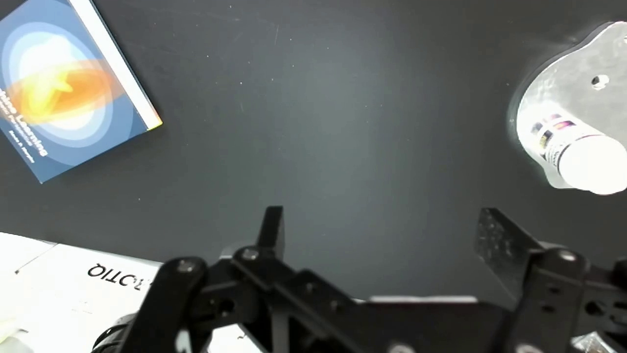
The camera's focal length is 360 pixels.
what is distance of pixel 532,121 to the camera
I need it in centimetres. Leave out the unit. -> 42.0
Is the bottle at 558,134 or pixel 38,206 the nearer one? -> bottle at 558,134
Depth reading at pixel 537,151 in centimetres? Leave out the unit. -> 43.0
